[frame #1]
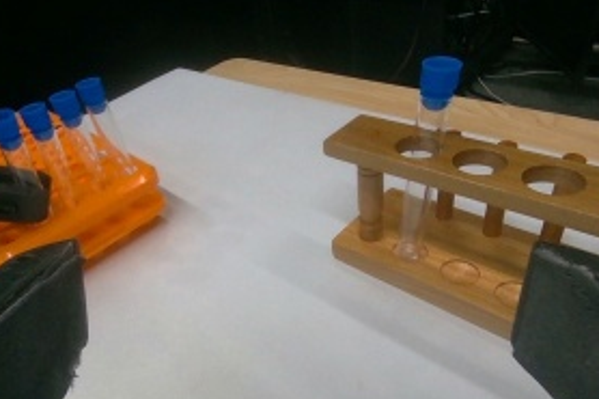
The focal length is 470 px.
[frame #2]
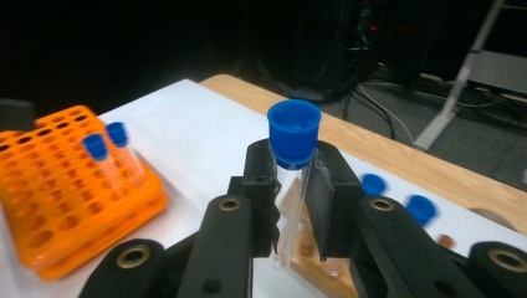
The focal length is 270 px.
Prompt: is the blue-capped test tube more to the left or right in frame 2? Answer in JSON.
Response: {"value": "left"}

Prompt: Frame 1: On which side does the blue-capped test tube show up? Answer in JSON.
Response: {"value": "left"}

